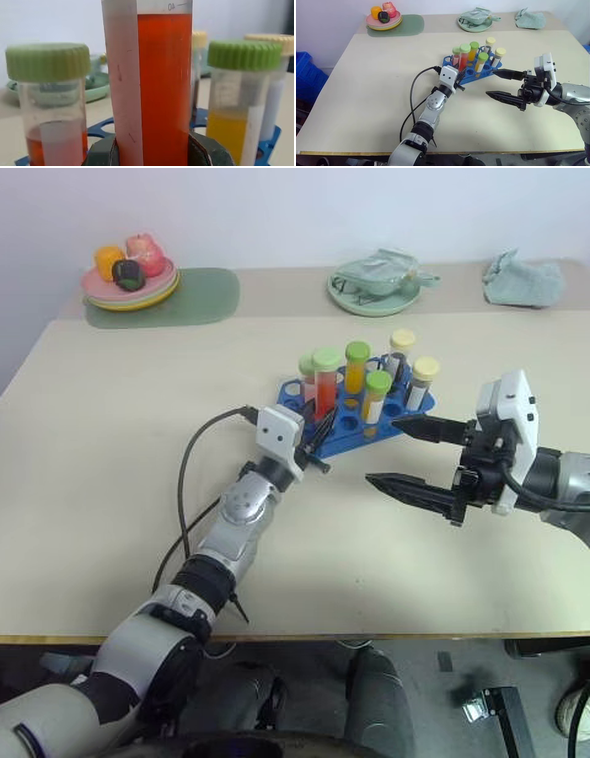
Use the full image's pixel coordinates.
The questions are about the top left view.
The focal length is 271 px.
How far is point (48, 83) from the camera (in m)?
0.10
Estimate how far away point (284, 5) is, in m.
1.05
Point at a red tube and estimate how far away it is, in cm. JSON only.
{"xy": [154, 111], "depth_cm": 8.0}
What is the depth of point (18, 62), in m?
0.10
